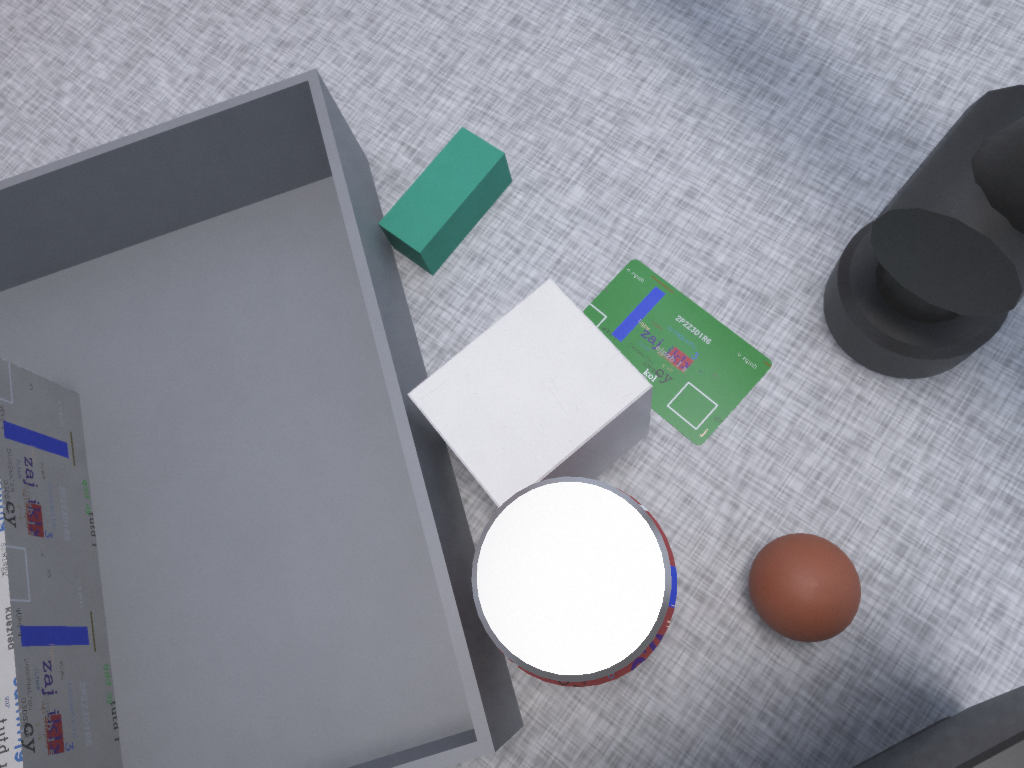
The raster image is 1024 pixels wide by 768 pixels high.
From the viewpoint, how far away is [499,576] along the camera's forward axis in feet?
0.781

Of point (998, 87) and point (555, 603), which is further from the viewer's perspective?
point (998, 87)

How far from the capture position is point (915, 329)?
32.9 centimetres

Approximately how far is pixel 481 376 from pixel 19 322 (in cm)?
29.1

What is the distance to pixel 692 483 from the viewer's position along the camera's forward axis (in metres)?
0.358

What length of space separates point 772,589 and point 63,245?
1.282ft

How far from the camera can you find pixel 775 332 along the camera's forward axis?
37.3 cm

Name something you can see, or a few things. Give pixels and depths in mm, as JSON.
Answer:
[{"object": "jar", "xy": [574, 581], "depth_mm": 234}, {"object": "card", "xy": [677, 350], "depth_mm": 376}]

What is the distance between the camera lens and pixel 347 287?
410 millimetres

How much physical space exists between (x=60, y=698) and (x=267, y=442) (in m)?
0.137

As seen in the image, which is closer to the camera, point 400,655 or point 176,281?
point 400,655

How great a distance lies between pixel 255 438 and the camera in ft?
1.288

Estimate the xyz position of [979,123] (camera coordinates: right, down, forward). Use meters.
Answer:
(0.158, -0.088, 0.265)

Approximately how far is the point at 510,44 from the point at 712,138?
0.128 m

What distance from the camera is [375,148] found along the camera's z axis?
0.436m

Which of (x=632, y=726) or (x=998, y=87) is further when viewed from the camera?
(x=998, y=87)

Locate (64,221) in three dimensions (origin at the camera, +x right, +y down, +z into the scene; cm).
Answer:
(-22.9, -8.3, 40.3)

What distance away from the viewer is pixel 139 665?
0.368 metres
